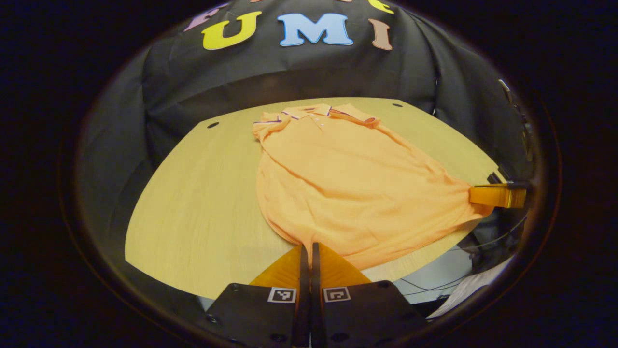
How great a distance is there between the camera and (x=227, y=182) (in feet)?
0.850

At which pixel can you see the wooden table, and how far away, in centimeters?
(203,202), 22.7 centimeters

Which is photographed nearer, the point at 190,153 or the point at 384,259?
the point at 384,259

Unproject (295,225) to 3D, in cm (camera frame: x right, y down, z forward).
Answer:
(-1.7, 6.5, 17.9)

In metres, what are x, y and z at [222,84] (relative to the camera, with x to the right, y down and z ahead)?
(-0.411, -0.501, 0.518)

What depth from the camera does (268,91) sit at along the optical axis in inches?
23.48

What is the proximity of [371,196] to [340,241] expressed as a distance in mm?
86

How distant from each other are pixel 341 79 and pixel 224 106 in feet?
1.939

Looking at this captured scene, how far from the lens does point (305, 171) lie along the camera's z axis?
0.841 feet

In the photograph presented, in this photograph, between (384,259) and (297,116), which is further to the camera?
(297,116)

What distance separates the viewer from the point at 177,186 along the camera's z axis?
0.262 m

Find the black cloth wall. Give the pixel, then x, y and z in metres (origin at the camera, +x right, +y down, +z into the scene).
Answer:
(309, 77), at (-0.001, -0.531, 0.573)

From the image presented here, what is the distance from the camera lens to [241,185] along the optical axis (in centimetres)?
25.2

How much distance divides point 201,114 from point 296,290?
89.9 centimetres

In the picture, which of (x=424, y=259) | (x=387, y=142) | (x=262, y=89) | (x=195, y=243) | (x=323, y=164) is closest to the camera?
(x=424, y=259)

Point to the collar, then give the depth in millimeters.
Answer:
(307, 111), 472 millimeters

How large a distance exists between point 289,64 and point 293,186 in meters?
0.660

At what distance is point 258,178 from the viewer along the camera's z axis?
258 mm

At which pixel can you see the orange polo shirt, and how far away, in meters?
[338, 183], 0.229 meters

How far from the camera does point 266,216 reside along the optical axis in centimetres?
19.9

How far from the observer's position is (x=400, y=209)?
18.4 cm
